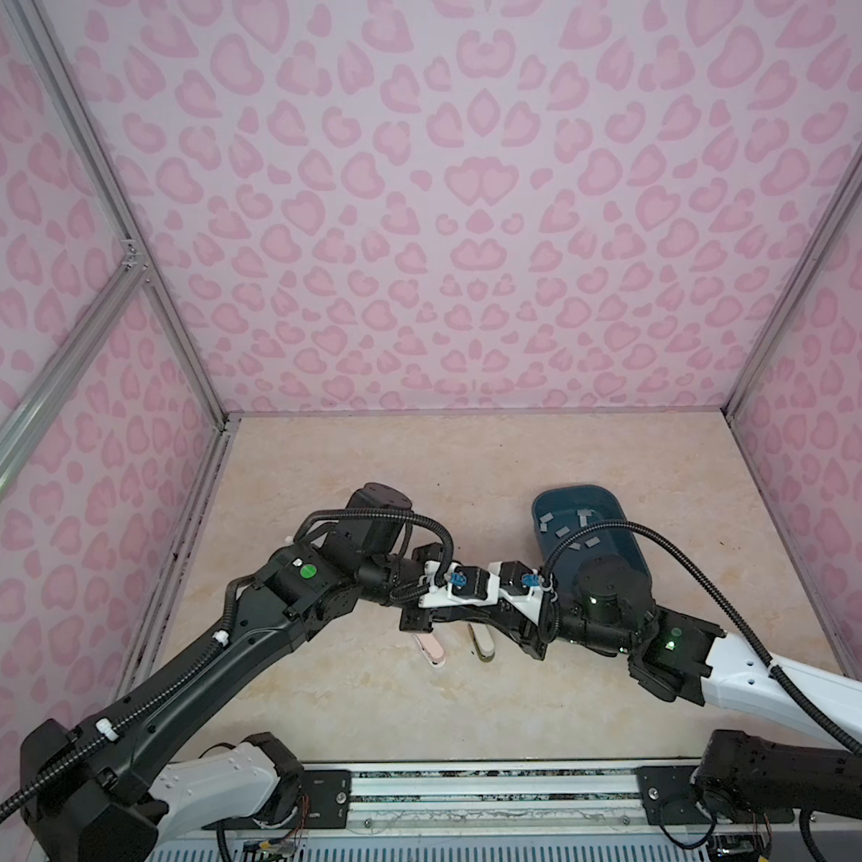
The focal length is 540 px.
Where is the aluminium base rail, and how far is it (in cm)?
(677, 800), 74.4 cm
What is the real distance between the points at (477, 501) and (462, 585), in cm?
53.3
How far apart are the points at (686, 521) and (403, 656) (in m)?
0.598
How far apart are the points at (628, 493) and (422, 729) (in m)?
0.596
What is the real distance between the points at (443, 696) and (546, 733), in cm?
16.3
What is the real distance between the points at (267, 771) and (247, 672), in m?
0.229
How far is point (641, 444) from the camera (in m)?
1.181
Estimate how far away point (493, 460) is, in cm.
115.0
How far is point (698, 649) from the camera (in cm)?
55.5
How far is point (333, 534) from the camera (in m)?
0.564
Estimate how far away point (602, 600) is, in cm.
55.7
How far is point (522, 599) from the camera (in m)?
0.596
